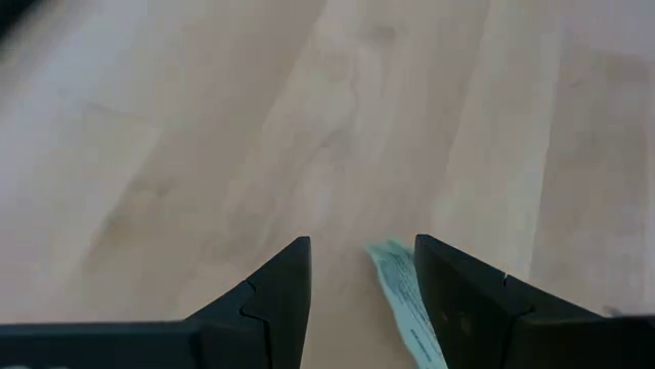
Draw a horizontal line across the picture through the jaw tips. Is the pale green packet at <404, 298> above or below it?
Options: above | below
below
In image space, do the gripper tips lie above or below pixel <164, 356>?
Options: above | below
above
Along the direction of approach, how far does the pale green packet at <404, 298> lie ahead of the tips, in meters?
0.020 meters
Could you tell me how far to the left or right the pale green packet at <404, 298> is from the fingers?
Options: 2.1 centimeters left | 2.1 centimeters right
2.1 centimeters right
